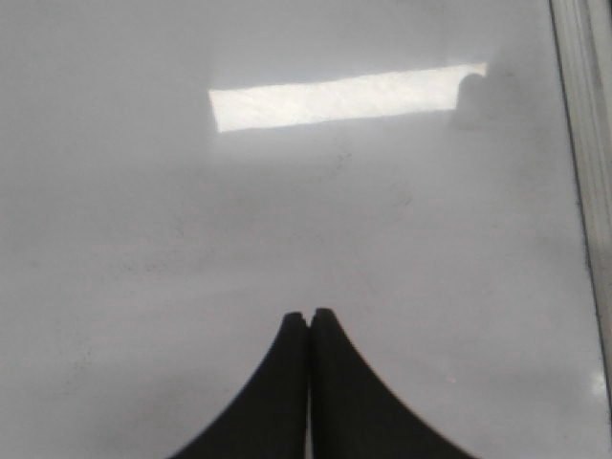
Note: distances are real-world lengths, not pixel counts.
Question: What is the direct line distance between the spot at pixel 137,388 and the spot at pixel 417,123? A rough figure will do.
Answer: 5 inches.

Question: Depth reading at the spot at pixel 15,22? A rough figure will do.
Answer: 7 inches.

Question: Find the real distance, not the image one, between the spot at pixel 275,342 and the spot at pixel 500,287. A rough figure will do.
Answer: 4 inches.

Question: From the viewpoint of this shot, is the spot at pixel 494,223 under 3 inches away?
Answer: No.

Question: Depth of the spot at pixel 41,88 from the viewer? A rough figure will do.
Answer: 7 inches.

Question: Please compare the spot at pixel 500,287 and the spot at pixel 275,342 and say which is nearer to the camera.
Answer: The spot at pixel 275,342.

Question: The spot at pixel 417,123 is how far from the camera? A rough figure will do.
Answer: 7 inches.

